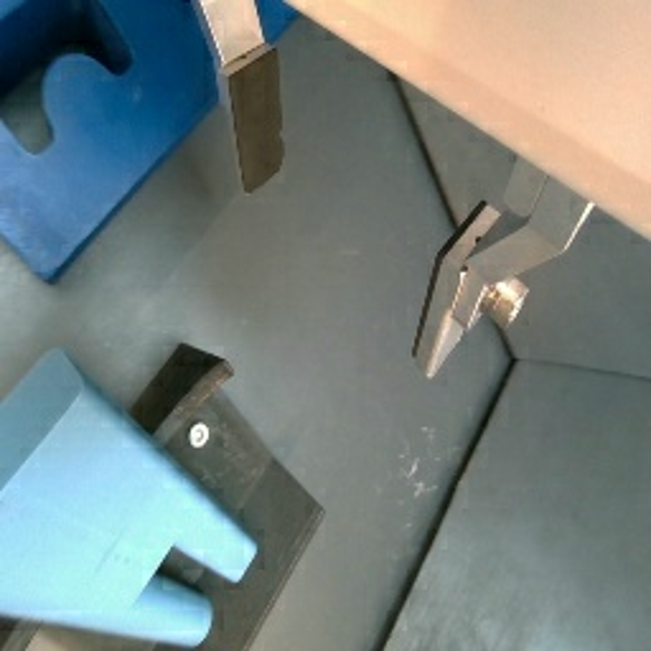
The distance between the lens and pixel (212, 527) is 18 centimeters.
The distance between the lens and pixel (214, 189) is 23 centimeters.
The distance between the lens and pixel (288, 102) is 25 centimeters.
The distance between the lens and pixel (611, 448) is 34 centimeters.
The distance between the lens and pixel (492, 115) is 8 centimeters.
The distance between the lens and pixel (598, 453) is 34 centimeters.
